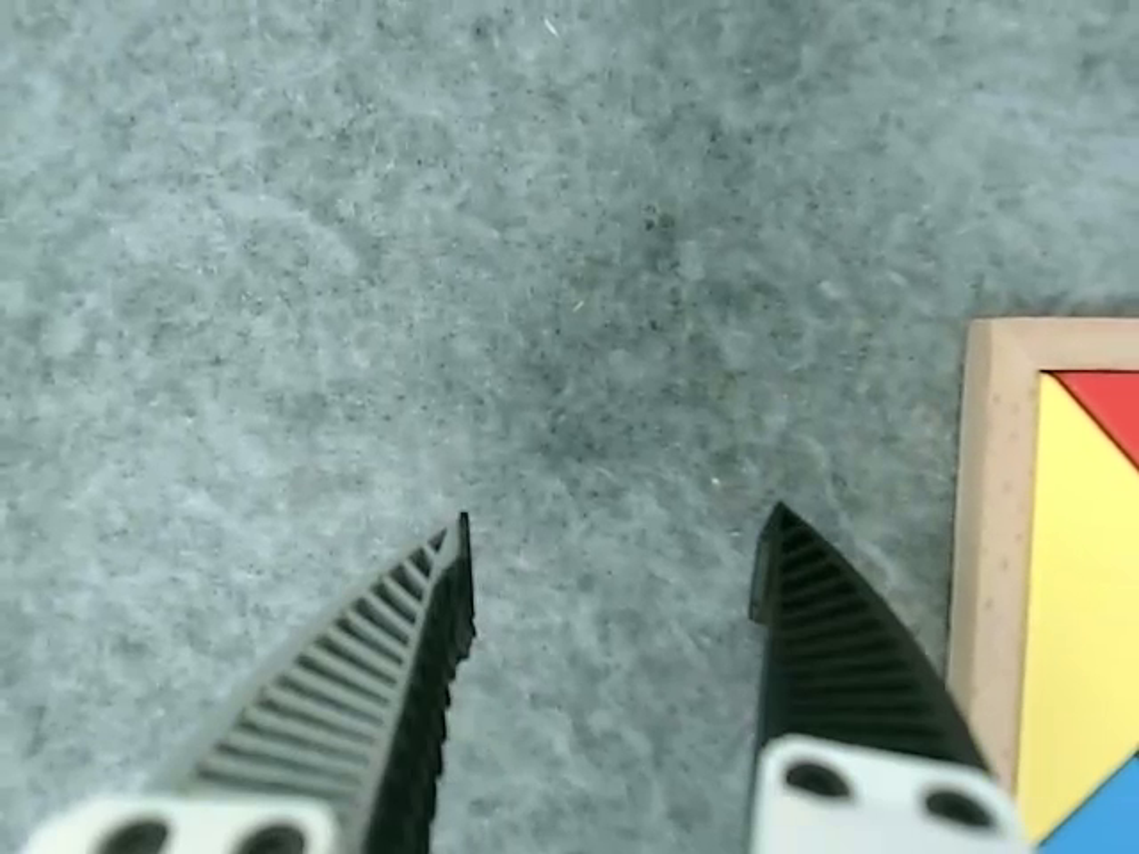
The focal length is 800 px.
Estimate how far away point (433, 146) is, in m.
0.15
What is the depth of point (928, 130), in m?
0.16
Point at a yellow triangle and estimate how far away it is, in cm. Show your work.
Pixel: (1081, 650)
Endpoints: (1075, 807), (1097, 425)
Span in pixels = √((1097 - 1075)² + (807 - 425)²) = 383 px
Real span ≈ 7.7 cm
Distance = focal length · real span / span in pixels = 800 · 7.7 / 383 = 16.1 cm
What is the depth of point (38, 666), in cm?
15.7
